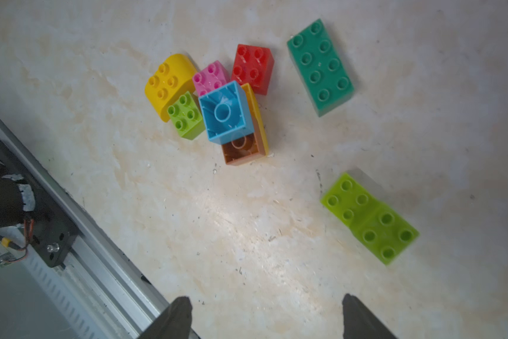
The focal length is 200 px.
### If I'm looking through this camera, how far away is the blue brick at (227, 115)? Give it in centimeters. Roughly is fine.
16 centimeters

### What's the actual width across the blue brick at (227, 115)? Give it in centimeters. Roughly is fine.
3 centimeters

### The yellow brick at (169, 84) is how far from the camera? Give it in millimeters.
200 millimeters

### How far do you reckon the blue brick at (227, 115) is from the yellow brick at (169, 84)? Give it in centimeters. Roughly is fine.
9 centimeters

